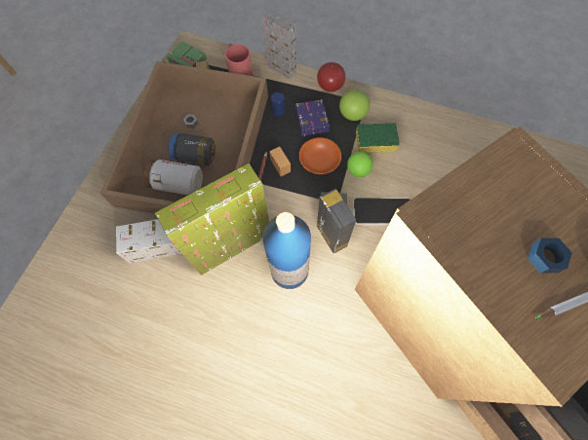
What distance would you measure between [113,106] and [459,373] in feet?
6.36

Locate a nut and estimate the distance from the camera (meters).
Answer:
[556,249], 0.507 meters

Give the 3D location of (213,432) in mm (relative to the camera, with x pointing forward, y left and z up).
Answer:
(854, 160, -423)

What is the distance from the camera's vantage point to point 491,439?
790 millimetres

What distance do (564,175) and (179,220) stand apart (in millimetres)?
595

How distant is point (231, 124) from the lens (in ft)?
3.68

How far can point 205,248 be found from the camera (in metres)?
0.86

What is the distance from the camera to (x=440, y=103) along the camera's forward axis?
2008 mm

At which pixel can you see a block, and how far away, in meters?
(280, 161), 1.031 meters

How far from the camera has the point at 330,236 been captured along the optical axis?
0.93m

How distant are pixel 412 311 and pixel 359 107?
57.6 centimetres

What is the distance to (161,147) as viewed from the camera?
43.20 inches

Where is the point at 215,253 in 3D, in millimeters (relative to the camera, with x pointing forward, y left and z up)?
(908, 169, -71)

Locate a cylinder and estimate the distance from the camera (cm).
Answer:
[278, 103], 108.5 cm

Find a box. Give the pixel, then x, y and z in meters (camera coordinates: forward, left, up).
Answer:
(217, 219), at (0.778, 0.140, 0.002)

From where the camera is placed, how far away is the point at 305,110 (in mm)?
1107

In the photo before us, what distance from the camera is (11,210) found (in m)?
1.82

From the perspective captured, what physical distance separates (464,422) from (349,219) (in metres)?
0.47

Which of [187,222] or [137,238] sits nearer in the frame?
[187,222]
